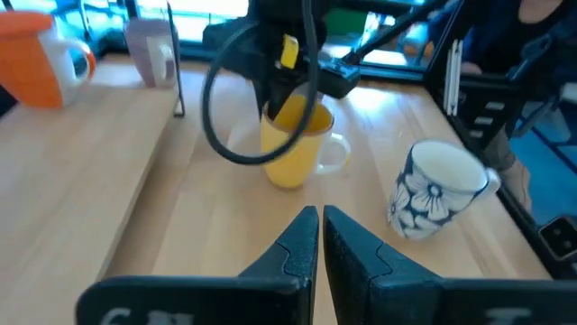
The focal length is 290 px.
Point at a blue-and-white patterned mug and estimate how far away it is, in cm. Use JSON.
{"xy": [445, 180], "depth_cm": 31.7}
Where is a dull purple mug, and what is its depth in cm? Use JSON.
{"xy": [147, 32], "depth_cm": 48.7}
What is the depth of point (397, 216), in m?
0.359
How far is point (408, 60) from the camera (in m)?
0.739
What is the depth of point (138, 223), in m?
0.340
